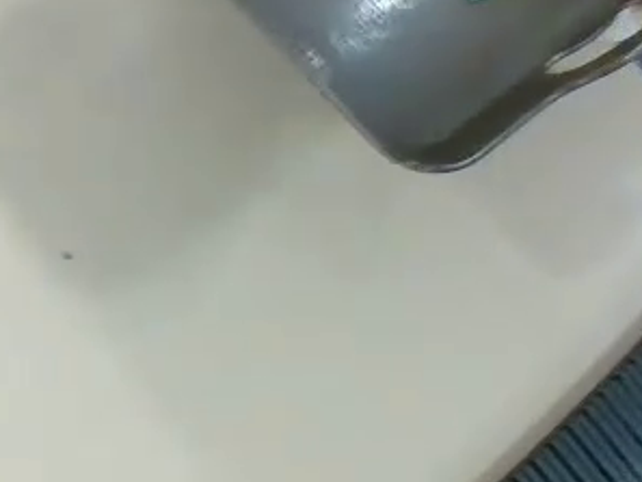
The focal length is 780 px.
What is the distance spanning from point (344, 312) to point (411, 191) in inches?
3.73

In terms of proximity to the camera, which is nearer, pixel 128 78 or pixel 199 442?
pixel 199 442

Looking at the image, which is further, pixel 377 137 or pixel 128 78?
pixel 128 78

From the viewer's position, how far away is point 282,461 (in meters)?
0.472

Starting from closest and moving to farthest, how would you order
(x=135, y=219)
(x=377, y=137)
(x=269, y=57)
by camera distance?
(x=377, y=137)
(x=135, y=219)
(x=269, y=57)

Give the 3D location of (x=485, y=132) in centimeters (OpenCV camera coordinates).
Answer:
(7.4, -4.9, 34.3)

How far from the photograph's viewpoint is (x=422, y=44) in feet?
1.215

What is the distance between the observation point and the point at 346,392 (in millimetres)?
485

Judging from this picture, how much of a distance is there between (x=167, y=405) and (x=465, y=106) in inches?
10.29

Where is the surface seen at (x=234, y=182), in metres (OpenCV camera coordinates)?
(-0.057, -0.039, 0.516)

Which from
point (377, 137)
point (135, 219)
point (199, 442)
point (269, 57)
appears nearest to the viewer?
point (377, 137)

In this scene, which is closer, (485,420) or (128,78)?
(485,420)

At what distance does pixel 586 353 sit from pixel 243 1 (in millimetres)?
319

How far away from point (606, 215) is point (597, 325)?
0.079 m

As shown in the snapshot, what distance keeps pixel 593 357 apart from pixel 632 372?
0.031 m

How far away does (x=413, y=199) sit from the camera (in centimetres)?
52.0

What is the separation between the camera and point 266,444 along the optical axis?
0.474 m

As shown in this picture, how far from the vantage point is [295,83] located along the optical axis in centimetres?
53.8

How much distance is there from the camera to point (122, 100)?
0.527 meters

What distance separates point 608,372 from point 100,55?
41.8cm

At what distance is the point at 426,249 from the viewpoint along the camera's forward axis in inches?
20.16

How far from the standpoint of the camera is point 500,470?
0.478m

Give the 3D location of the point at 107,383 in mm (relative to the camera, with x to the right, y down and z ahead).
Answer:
(-136, 91, 477)
